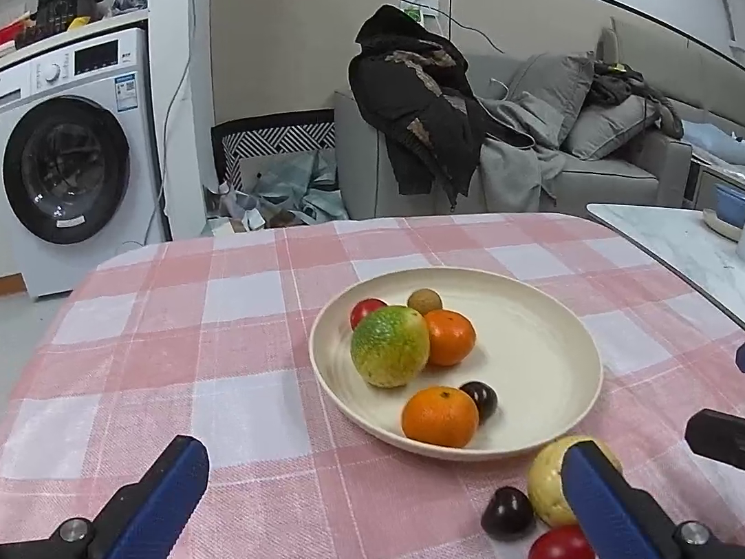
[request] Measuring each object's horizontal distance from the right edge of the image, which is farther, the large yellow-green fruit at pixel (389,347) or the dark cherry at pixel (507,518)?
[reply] the large yellow-green fruit
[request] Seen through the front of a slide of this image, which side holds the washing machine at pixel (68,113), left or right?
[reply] left
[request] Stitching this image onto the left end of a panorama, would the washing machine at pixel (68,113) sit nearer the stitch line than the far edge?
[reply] no
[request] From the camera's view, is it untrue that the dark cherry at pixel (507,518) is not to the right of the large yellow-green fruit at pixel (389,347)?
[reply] yes
